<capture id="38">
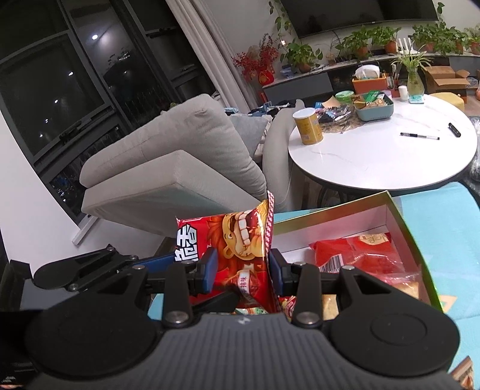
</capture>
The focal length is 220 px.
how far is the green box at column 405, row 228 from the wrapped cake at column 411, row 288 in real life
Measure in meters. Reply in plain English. Just about 0.08 m.
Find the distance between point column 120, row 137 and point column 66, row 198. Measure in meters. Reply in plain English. Just about 0.54 m.
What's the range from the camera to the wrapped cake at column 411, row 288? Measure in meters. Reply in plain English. About 0.15 m from the camera.
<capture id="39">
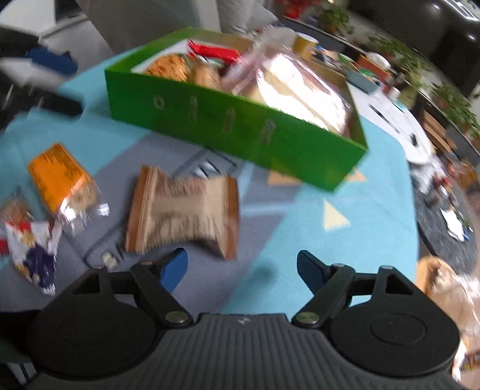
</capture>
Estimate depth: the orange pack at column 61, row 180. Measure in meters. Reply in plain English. About 0.13 m.
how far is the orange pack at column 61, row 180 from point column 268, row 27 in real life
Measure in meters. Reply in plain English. About 0.84 m apart.
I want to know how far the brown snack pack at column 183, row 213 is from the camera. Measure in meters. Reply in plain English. The brown snack pack at column 183, row 213 sits about 0.16 m away.
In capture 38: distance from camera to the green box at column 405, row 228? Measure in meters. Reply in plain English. Around 0.21 m.
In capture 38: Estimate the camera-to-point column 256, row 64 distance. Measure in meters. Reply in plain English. 1.95 m from the camera.
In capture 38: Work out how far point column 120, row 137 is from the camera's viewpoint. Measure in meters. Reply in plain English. Somewhere near 1.23 m.
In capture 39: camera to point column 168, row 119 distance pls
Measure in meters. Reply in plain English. 0.21 m from the camera.
